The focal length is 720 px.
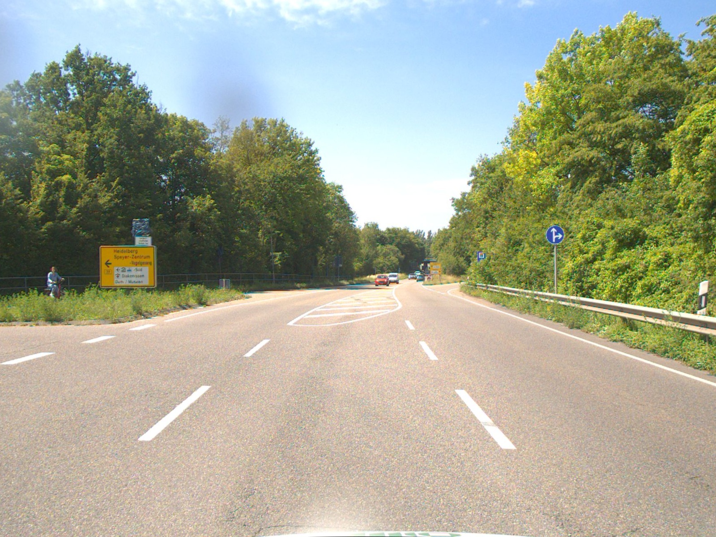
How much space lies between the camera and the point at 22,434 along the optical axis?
6492mm

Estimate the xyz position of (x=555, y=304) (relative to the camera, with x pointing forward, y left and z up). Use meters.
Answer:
(21.37, -5.84, -1.04)

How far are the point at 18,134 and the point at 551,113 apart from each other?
3004 centimetres

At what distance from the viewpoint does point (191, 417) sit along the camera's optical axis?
7.15 meters

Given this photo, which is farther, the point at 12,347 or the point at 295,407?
the point at 12,347

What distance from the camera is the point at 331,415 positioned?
7.41m

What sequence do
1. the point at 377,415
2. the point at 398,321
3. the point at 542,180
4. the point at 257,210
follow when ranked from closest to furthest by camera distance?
the point at 377,415, the point at 398,321, the point at 542,180, the point at 257,210

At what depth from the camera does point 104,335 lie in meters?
15.8

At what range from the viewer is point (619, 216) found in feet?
85.0

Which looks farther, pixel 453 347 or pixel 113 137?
pixel 113 137

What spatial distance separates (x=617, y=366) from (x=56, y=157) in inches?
1504

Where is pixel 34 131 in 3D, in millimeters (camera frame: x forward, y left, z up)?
(44170, 19685, 7965)

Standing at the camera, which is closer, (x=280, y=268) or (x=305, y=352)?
(x=305, y=352)

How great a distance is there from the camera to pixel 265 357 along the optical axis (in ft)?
39.6

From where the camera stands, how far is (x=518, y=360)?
463 inches

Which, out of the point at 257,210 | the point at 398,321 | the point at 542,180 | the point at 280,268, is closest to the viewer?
the point at 398,321

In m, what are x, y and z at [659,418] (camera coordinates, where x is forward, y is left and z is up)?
(7.39, -3.09, -1.47)

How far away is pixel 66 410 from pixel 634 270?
17938mm

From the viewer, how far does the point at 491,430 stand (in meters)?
6.74

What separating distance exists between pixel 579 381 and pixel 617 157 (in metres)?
22.5

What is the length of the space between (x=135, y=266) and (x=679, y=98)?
863 inches

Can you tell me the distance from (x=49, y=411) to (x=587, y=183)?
25492 mm

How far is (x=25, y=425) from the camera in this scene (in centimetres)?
689
